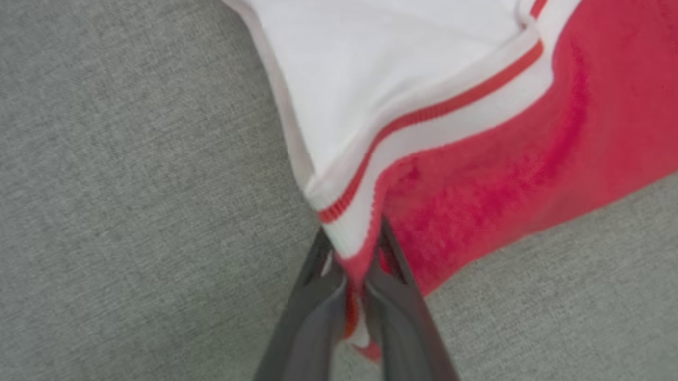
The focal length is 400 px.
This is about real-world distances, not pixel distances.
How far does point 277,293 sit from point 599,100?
12.5cm

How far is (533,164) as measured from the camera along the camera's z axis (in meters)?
0.13

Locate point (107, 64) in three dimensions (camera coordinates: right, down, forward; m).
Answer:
(-0.075, -0.041, 0.127)

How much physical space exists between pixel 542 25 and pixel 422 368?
0.12 meters

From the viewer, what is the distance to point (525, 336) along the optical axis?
0.460 ft

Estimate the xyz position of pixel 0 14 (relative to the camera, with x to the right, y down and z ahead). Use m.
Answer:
(-0.111, -0.058, 0.126)

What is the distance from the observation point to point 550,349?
0.465 feet

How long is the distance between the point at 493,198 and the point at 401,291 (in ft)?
0.21

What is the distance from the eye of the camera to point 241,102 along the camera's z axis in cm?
12.9

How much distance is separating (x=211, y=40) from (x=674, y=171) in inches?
6.58

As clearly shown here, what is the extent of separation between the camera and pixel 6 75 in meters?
0.13

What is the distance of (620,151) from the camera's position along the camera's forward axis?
0.436ft

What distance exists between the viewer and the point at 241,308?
131mm

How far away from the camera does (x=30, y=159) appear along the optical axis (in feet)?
0.41

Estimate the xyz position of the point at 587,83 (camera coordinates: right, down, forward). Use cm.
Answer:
(8.2, -3.6, 12.9)

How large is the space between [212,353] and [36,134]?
9.2 cm

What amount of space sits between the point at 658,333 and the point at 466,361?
0.08 m

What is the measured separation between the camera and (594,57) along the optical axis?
0.13 m
